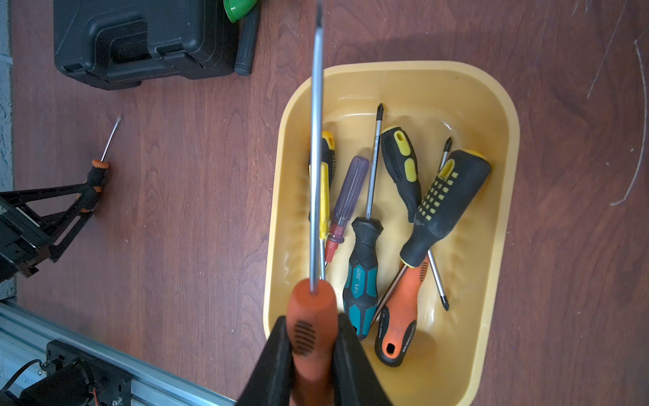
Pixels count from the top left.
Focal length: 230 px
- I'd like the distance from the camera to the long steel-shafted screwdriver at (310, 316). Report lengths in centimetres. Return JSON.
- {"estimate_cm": 7.0}
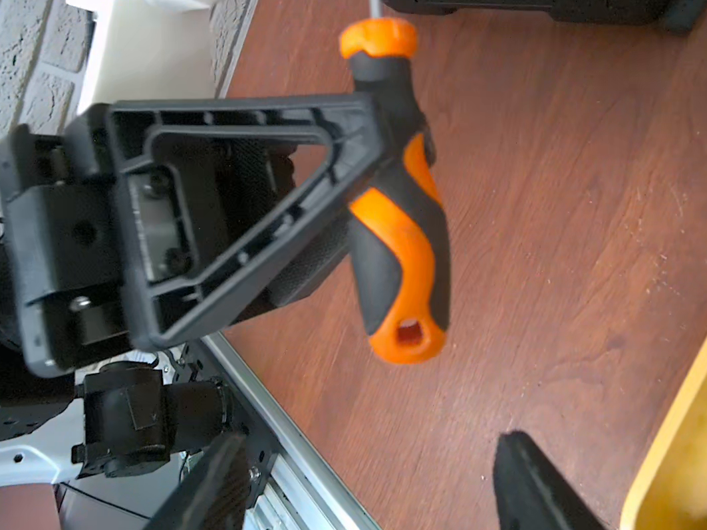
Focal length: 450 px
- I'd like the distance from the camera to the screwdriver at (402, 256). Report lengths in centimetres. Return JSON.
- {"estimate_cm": 11.3}
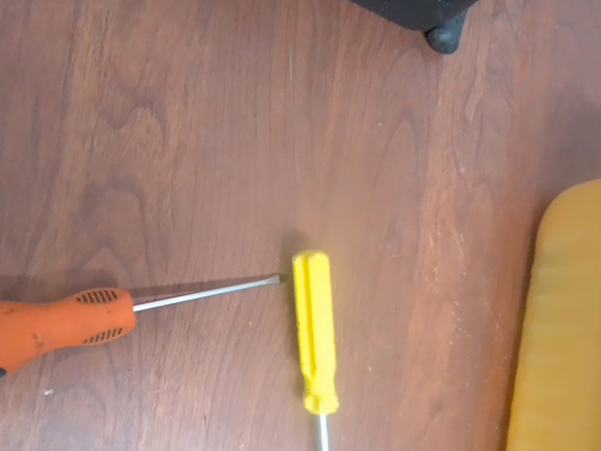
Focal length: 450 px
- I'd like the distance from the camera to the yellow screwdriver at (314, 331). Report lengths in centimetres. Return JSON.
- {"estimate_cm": 19.8}
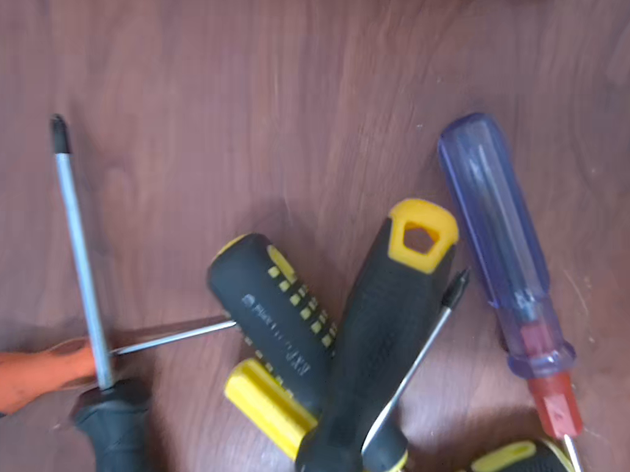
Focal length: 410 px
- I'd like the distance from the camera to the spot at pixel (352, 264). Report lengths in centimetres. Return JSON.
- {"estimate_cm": 15.5}
